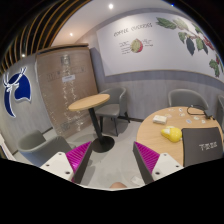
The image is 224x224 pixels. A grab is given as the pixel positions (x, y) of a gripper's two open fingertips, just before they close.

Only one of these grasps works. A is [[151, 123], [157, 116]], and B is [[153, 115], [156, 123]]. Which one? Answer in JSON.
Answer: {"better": "A", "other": "slips"}

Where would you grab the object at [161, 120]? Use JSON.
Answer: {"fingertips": [[152, 119], [168, 121]]}

